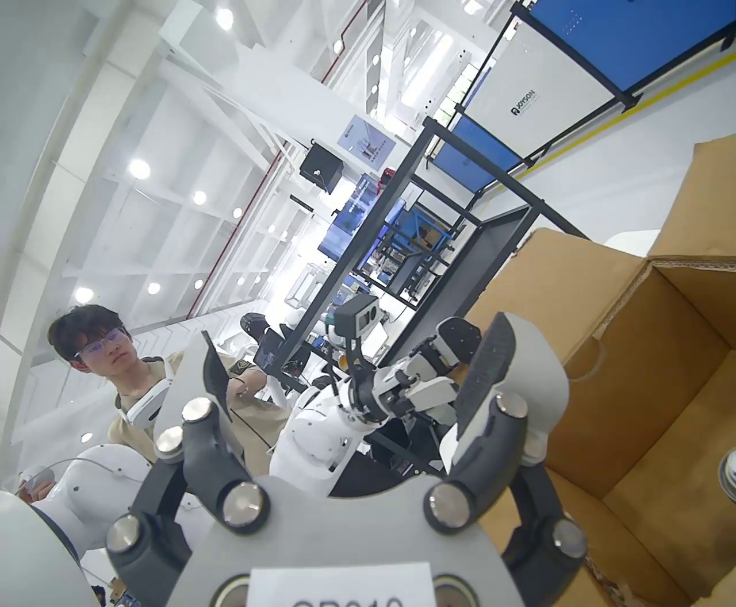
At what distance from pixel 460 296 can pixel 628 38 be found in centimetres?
245.2

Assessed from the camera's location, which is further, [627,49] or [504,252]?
[627,49]

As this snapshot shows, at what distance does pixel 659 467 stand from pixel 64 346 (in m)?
1.30

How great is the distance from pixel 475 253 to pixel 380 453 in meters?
1.09

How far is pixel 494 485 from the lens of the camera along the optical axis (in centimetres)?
6.4

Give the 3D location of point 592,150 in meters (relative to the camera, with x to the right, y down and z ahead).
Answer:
(1.865, -1.244, 2.069)

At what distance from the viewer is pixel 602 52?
5.651 feet

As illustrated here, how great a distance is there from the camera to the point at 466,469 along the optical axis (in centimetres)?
6.6

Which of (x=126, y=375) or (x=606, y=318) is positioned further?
(x=126, y=375)

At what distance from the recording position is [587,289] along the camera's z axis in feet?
0.92

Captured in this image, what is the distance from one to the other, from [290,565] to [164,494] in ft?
0.13

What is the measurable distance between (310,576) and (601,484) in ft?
1.31

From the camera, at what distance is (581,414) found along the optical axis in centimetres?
28.0

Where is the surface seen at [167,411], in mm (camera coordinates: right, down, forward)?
(-60, 33, 86)

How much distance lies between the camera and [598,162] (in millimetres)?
1898

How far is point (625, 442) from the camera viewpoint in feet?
0.92

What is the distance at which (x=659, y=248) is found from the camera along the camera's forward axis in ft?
0.79

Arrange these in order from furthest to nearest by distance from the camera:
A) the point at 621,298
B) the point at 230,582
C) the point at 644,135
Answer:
1. the point at 644,135
2. the point at 621,298
3. the point at 230,582

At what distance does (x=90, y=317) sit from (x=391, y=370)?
976 millimetres

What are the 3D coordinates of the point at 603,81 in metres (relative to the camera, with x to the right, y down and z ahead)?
(1.830, -1.692, 1.849)

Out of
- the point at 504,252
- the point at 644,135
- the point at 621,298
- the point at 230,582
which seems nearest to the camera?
the point at 230,582

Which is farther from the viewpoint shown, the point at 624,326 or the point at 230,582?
the point at 624,326

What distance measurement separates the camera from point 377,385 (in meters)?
0.33
